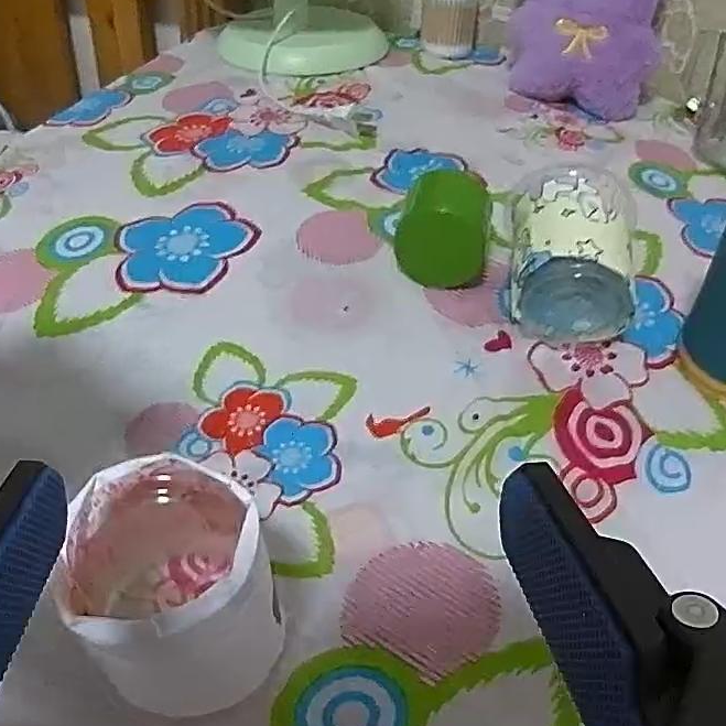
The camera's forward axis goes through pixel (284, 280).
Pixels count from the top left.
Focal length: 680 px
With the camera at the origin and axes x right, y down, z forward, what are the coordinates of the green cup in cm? (8.3, -3.4, 34.2)
